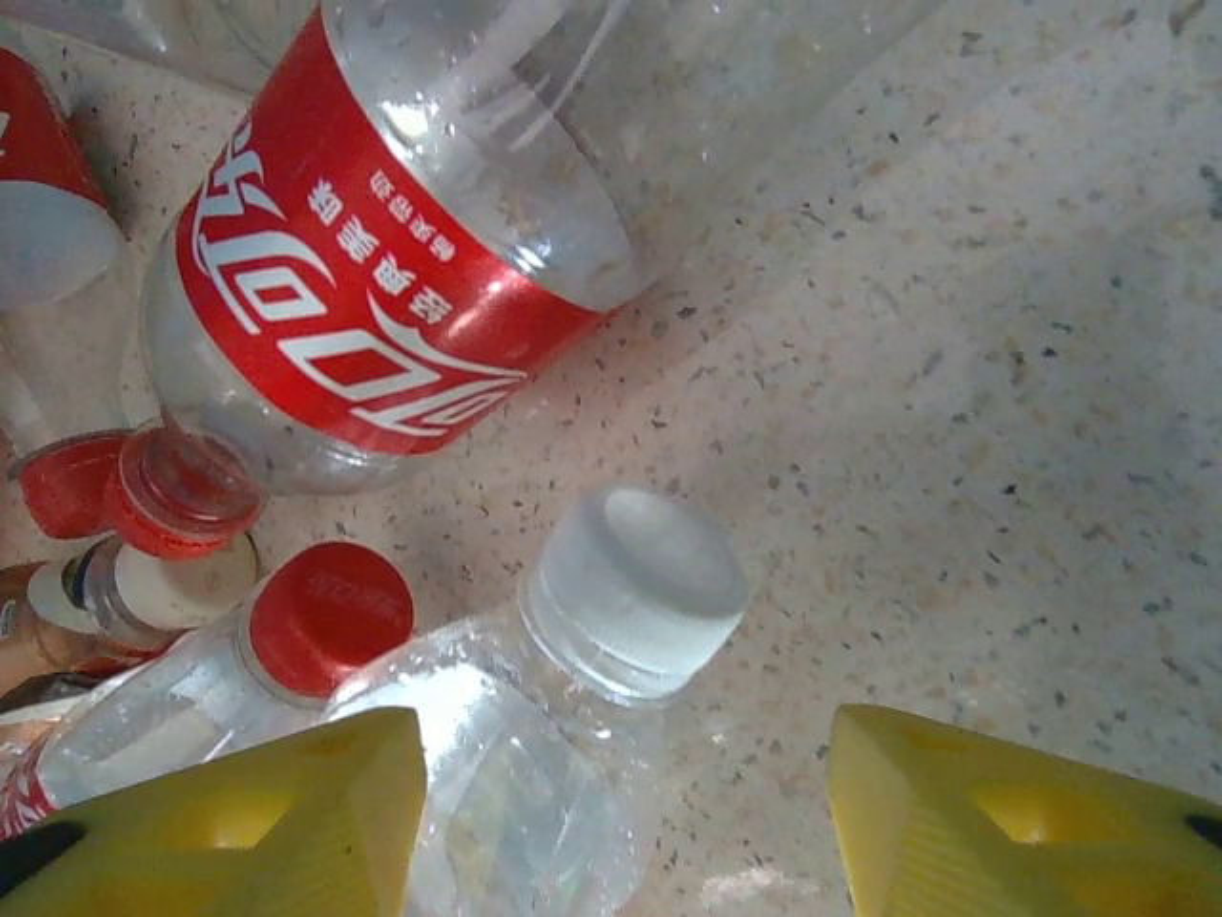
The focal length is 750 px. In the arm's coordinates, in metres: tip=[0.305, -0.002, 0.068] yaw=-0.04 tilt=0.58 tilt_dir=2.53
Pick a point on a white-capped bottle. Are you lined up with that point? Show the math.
White-capped bottle: at (631, 593)
Where the gripper would land: (710, 660)
Offset right in the image ≈ -0.009 m
Offset up in the image ≈ 0.012 m
Image right, in the arm's axes = (cos(yaw), sin(yaw)) = (cos(-0.04), sin(-0.04)) = (0.999, -0.040)
Image up, in the arm's axes = (-sin(yaw), cos(yaw)) = (0.040, 0.999)
Move = offset right * image right + offset up * image up = -0.009 * (0.999, -0.040) + 0.012 * (0.040, 0.999) = (-0.009, 0.012) m
New position = tip + move = (0.305, -0.002) + (-0.009, 0.012) = (0.296, 0.010) m
Length of the move = sqrt((-0.009)^2 + 0.012^2) = 0.015 m
Lined up (within 0.02 m)? 0.015 < 0.02, so yes
